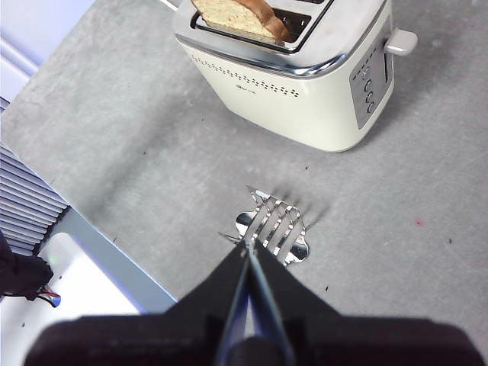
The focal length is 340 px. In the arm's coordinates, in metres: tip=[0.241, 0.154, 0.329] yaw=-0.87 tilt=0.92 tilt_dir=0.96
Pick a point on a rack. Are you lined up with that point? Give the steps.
Rack: pixel (274, 226)
Spot straight below the gripper: (338, 338)
Error right in the image ≈ -0.068 m
Error up in the image ≈ 0.138 m
Image right, in the arm's axes = (cos(yaw), sin(yaw)) = (cos(-0.87), sin(-0.87)) = (0.645, -0.764)
Image up, in the arm's axes = (-sin(yaw), cos(yaw)) = (0.764, 0.645)
Move = error right × image right + error up × image up = -0.068 × (0.645, -0.764) + 0.138 × (0.764, 0.645) = (0.062, 0.141) m
Goal = tip + move = (0.241, 0.154) + (0.062, 0.141) = (0.303, 0.295) m
Length of the move = √(0.062² + 0.141²) = 0.154 m
Lined up (within 0.02 m)? 0.154 ≥ 0.02, so no
